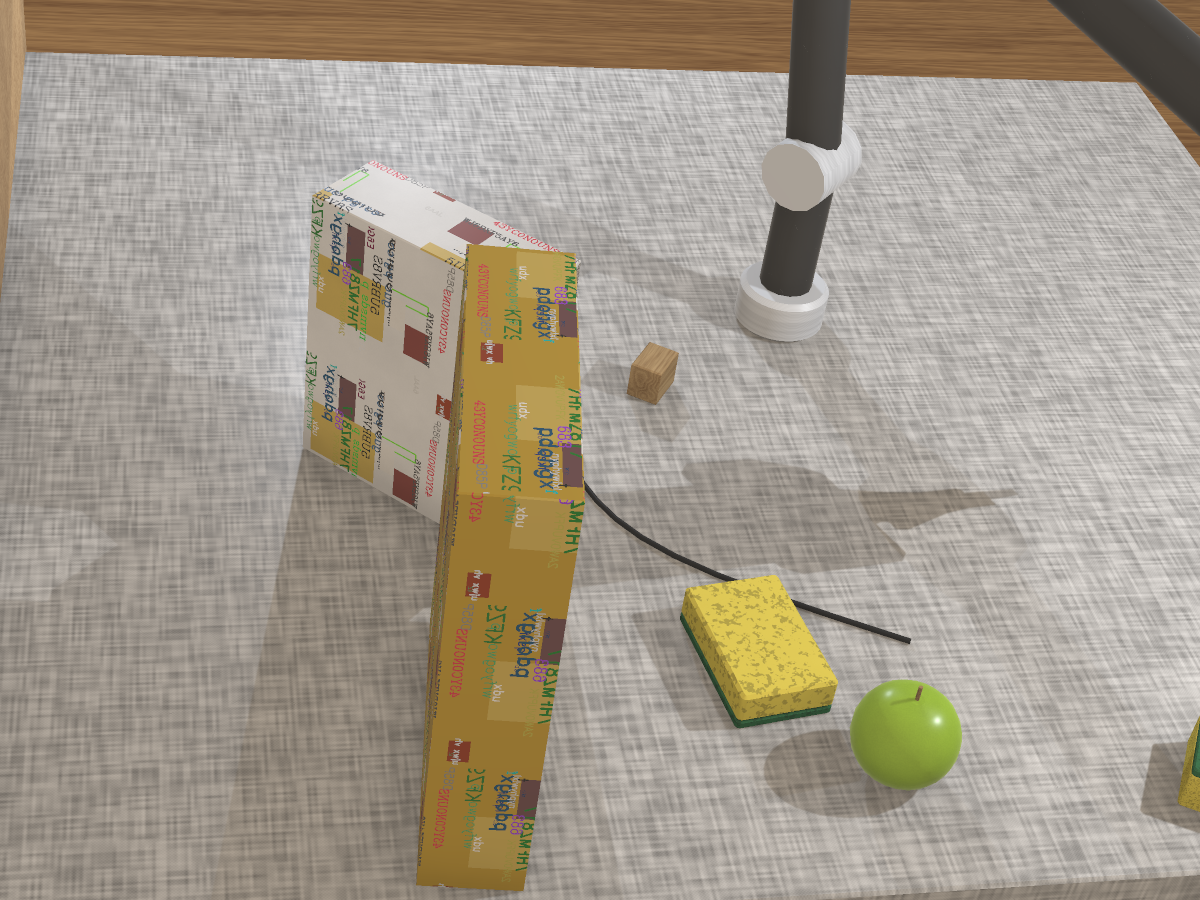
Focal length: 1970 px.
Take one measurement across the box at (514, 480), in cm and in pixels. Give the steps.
Actual size ≈ 34.1 cm
Edges: (475, 888), (537, 250)
Size in pixels = √((537 − 475)² + (888 − 250)²) = 641 px
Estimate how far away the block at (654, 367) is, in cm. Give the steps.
Actual size ≈ 4.0 cm
Edges: (642, 399), (662, 347)
Size in pixels = √((662 − 642)² + (399 − 347)²) = 56 px
Distance = focal length × actual size ÷ size in pixels = 1970 × 4.0 ÷ 56 = 140.7 cm
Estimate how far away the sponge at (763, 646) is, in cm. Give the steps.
Actual size ≈ 6.8 cm
Edges: (709, 675), (805, 625)
Size in pixels = √((805 − 709)² + (675 − 625)²) = 108 px
Distance = focal length × actual size ÷ size in pixels = 1970 × 6.8 ÷ 108 = 124.0 cm
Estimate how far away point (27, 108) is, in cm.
160.8
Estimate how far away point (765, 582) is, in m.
1.233
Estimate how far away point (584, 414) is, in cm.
138.7
